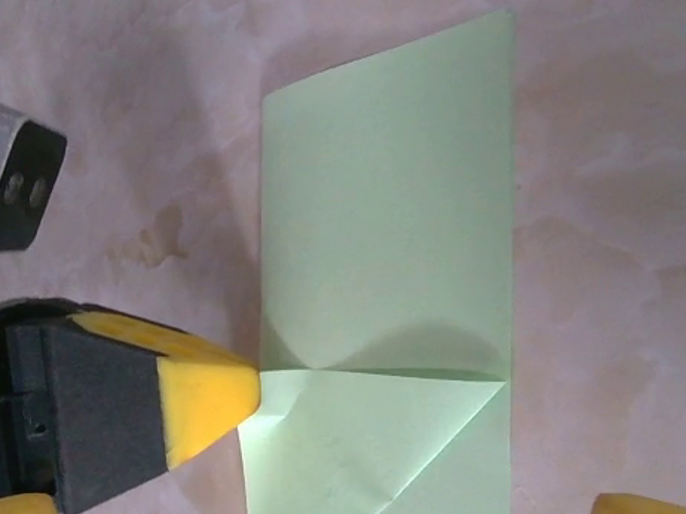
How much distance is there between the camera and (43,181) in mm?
191

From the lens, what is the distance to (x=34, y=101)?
15.57 inches

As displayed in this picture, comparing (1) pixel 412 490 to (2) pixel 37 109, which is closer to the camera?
(1) pixel 412 490

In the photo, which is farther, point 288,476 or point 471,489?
point 288,476

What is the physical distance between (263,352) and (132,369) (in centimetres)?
6.0

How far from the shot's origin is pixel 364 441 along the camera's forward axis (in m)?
0.181

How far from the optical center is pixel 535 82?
151 millimetres

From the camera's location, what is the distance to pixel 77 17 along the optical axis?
1.149 ft

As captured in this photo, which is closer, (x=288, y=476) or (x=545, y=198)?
(x=545, y=198)

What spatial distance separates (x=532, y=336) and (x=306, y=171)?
0.322 feet

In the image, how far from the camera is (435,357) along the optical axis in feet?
0.544

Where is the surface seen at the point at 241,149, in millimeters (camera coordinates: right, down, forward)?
(-40, -42, 233)

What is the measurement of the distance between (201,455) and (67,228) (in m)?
0.182

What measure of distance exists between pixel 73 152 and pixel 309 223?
0.213 meters

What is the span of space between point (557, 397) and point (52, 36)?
377 millimetres

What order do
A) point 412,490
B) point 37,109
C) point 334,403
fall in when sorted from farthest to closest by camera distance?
point 37,109 → point 334,403 → point 412,490

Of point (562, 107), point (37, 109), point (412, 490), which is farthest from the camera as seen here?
point (37, 109)

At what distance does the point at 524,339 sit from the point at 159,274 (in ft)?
0.597

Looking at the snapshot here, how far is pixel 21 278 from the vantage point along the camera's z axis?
40.2cm

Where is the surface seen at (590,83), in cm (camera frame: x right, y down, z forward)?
(5.8, -4.0, 14.2)

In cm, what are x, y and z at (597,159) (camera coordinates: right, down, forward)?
(5.9, -2.2, 13.9)

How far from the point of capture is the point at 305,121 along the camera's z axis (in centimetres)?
20.9

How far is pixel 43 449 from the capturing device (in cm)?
16.7
